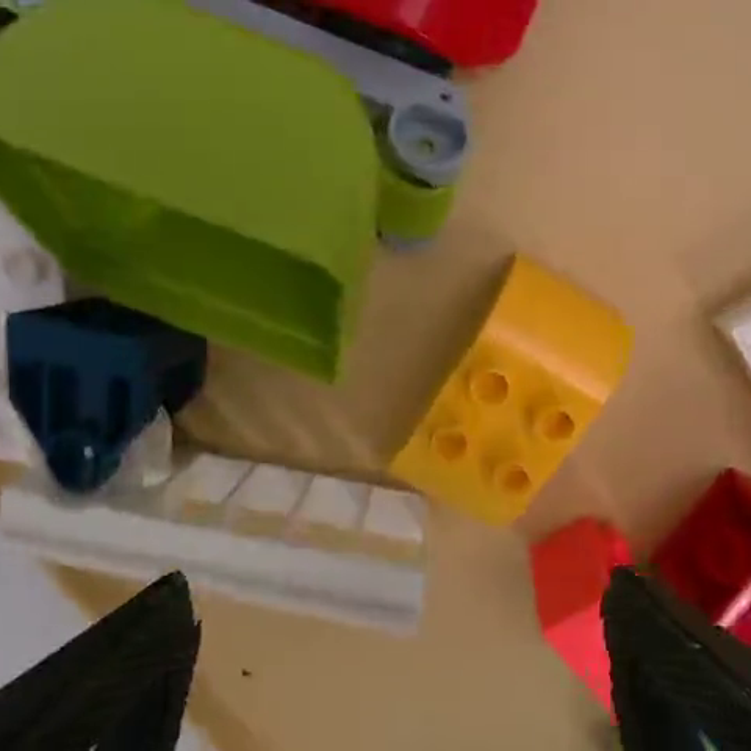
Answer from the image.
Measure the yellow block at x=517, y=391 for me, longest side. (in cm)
It measures roughly 5.8 cm.

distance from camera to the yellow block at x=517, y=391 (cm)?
Looks like 13.1 cm.

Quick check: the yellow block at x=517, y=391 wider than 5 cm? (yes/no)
No.

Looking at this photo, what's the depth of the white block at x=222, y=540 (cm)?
Roughly 13.2 cm from the viewpoint.

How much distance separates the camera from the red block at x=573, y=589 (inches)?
The red block at x=573, y=589 sits about 5.8 in away.

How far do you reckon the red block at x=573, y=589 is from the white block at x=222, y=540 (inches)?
Somewhere around 3.3 in.

